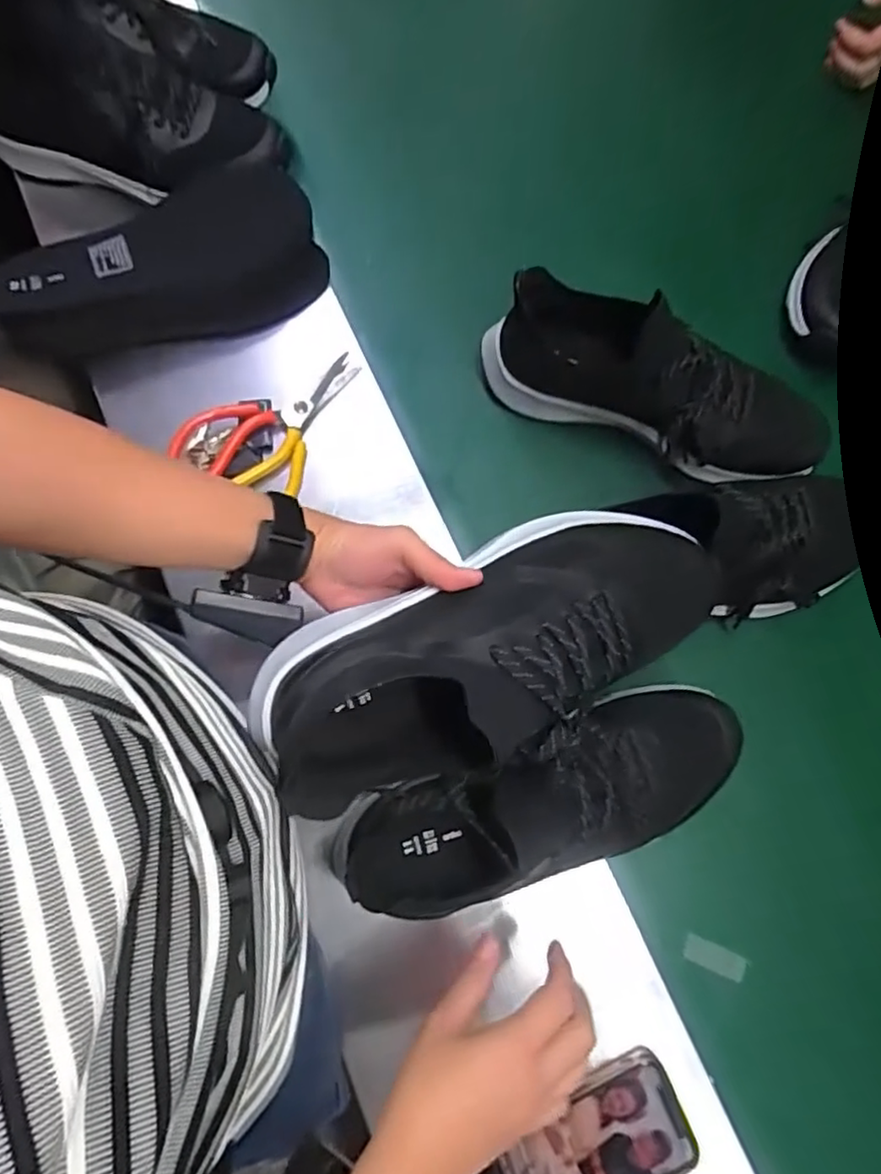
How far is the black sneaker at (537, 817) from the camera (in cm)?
44.7
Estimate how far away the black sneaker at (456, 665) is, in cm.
38.8
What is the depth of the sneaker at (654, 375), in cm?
55.6
